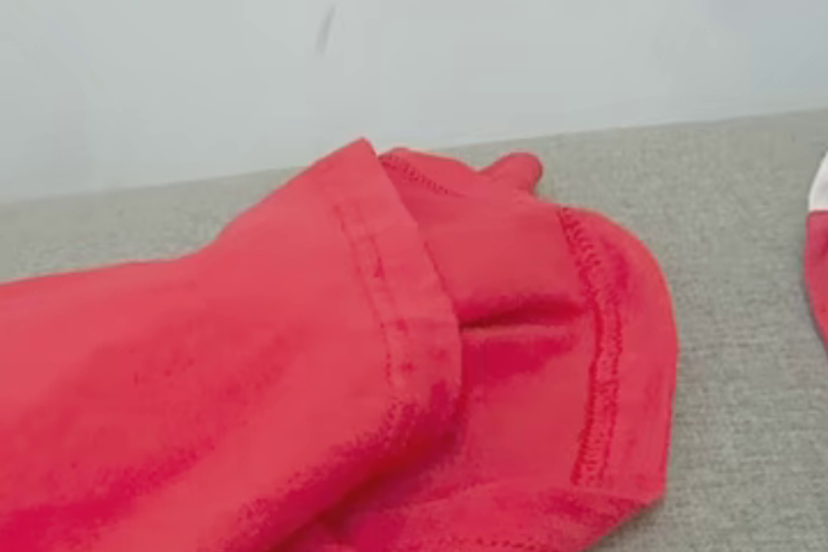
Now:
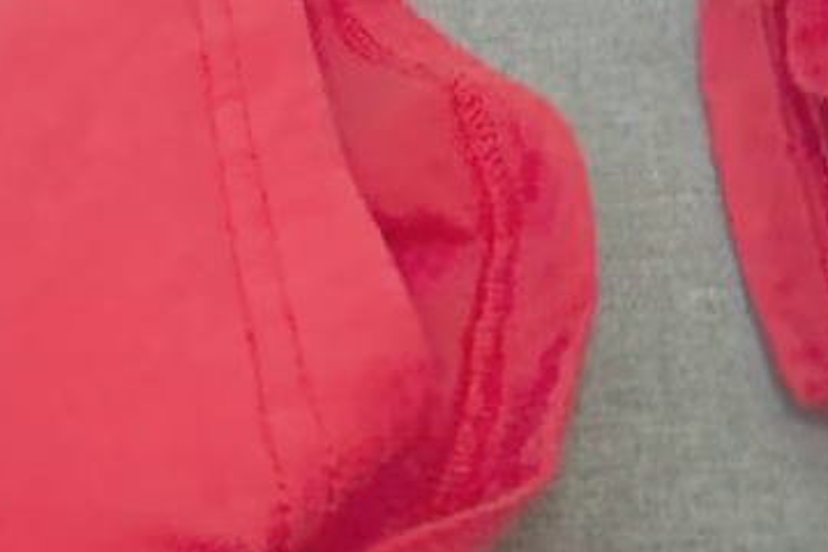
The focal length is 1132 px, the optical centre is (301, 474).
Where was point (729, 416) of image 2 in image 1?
out of view
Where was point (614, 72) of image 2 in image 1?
[744, 310]
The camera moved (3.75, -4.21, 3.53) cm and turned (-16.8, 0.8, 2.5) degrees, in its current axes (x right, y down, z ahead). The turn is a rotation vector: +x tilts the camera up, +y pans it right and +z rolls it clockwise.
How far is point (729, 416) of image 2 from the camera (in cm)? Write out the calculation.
Same point in image 1: out of view, so can't triangulate
Estimated depth ≈ 15.1 cm
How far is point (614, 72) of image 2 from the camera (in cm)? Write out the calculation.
Same point in image 1: (744, 310)
Lens distortion: small
Without the rotation = (744, 310) rotated by (16.8, -0.8, -2.5) degrees = (751, -74)
Disparity in y = -74 − 72 = -146 px
Pixels from centre = -74 − 474 = -548 px
Depth = (focal length × move down − pixels from centre × move ahead) / disparity = (1132 × (-4.21) − (-548) × 3.53) / (-146) = (-4765.72 − (-1934.44)) / (-146) = -2831.28 / (-146) = 19.4 cm
